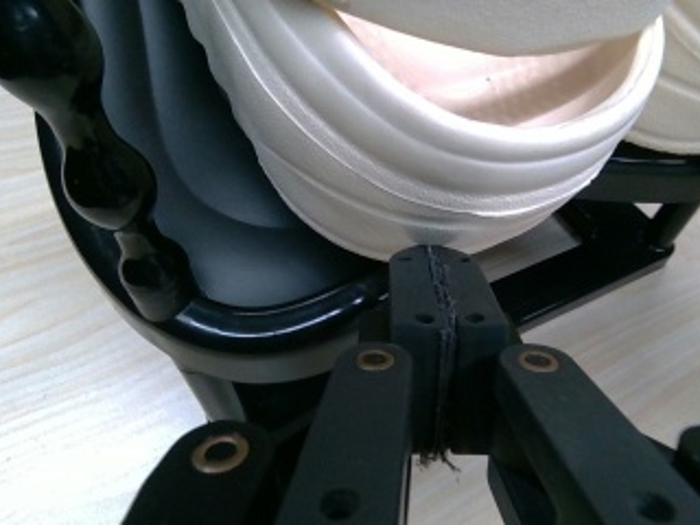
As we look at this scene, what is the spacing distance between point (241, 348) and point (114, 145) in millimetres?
58

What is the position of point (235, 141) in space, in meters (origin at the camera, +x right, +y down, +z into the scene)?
(-0.035, -0.037, 0.149)

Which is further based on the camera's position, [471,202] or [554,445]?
[471,202]

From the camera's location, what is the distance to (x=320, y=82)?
0.328ft

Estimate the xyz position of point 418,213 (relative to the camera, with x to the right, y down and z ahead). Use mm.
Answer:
(15, -10, 99)

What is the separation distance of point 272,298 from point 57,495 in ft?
0.480

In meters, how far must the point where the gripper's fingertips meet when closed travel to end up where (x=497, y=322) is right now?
0.035

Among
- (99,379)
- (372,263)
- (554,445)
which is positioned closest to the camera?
(554,445)

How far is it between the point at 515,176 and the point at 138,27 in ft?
0.370

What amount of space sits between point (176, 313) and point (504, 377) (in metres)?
0.087

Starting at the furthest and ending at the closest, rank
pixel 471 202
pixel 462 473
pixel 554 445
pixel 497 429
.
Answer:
pixel 462 473
pixel 471 202
pixel 497 429
pixel 554 445

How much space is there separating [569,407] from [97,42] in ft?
0.298

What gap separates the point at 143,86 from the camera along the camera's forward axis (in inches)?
5.49

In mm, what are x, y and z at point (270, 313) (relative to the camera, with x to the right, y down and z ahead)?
(-21, 14, 129)

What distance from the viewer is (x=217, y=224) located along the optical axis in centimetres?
14.2

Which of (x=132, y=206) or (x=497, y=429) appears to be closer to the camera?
(x=497, y=429)

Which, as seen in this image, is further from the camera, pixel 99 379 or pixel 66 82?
pixel 99 379

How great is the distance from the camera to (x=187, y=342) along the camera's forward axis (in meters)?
0.127

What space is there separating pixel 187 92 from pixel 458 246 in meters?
0.092

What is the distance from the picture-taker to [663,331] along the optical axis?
242mm

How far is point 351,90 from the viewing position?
9.9 cm

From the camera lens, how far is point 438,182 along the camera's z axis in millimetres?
110

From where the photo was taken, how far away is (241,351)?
12.7 cm

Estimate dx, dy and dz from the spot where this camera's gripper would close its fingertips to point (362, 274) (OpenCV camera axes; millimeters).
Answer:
(-16, -4, 17)

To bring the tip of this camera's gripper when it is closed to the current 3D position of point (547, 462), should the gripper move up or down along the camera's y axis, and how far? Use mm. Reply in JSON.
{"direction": "down", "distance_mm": 17}

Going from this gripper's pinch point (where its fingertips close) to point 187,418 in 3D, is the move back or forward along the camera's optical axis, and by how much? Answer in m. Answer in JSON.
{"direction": "forward", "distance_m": 0.107}

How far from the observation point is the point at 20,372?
0.772 ft
